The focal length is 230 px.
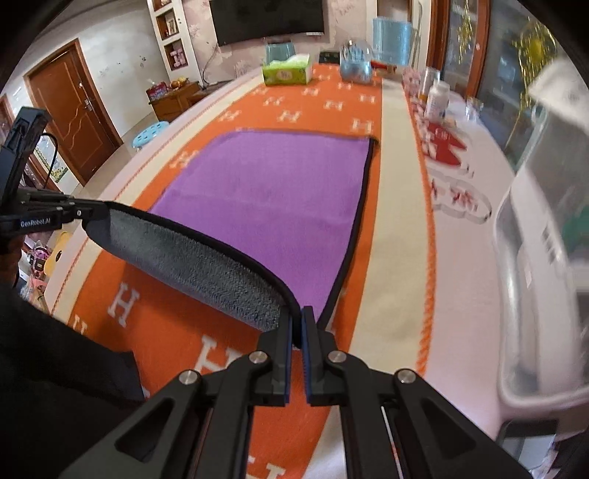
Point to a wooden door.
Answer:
(74,107)

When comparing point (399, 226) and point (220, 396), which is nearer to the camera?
point (220, 396)

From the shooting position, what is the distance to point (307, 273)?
21.7 cm

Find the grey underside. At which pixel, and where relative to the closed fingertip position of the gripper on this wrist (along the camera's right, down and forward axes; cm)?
(191, 265), offset (-7.0, -2.8, 1.0)

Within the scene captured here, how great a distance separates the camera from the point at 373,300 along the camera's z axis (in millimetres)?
200

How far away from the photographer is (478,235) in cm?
22.7

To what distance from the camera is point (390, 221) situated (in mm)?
247

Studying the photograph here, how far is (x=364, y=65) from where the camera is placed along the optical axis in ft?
1.57

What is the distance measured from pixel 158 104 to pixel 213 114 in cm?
233.3

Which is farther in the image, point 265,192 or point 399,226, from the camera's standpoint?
point 265,192

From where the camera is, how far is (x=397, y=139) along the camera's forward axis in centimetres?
34.3

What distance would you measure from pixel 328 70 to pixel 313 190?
715mm

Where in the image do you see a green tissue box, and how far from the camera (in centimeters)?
[287,72], 50.4 centimeters

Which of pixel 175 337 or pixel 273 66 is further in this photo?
pixel 273 66

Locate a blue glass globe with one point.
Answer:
[355,61]

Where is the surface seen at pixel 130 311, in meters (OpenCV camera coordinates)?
(-0.197, 0.070, 0.209)

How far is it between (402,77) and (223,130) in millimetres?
695

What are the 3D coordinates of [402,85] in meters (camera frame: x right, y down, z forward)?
(0.366, -0.572, 0.544)

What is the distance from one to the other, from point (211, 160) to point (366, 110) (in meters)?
0.35

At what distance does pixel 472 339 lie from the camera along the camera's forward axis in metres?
0.17

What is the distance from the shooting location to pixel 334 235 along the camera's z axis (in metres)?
0.24
